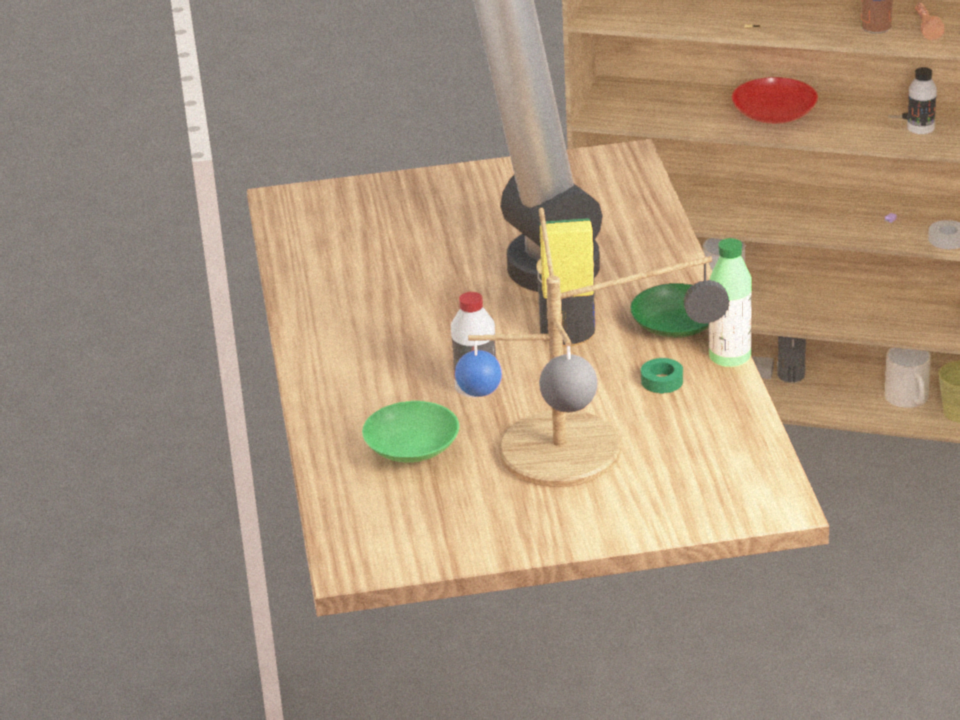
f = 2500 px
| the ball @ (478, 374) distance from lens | 9.9ft. |
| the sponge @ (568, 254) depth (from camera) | 10.0ft. |
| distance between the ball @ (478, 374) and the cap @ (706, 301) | 0.9ft. |
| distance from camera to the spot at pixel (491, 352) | 10.5ft. |
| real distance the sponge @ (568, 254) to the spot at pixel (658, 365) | 0.8ft. |
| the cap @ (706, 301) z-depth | 9.8ft. |
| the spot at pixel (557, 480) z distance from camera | 10.0ft. |
